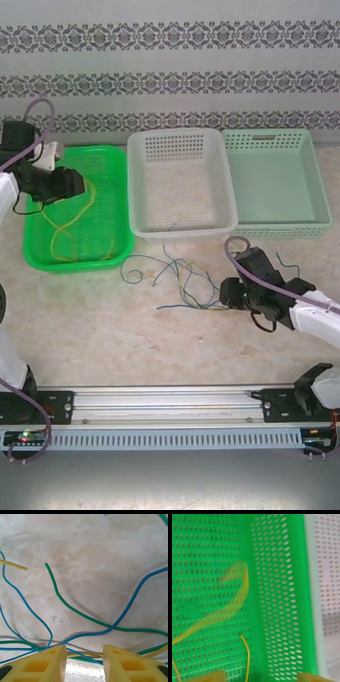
Check the distance from my fingertips to the green basket at (277, 594). Report lengths in cm.
Answer:
16.8 cm.
